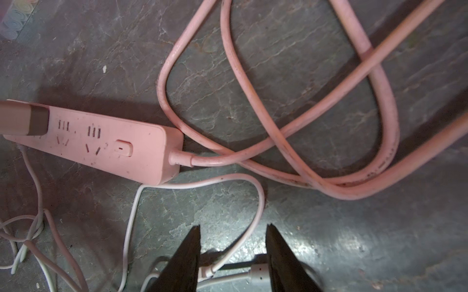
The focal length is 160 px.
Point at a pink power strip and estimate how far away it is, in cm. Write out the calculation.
Position in the image: (124, 147)
Edge pixels: (89, 165), (98, 114)
Size in the image = √((98 - 89)² + (165 - 114)²) = 52 px
Physical size ≈ 4.3 cm
Depth = focal length × physical size / size in the image = 160 × 4.3 / 52 = 13.2 cm
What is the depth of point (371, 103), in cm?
10.4
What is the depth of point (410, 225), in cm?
9.9
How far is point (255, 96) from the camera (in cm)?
11.7
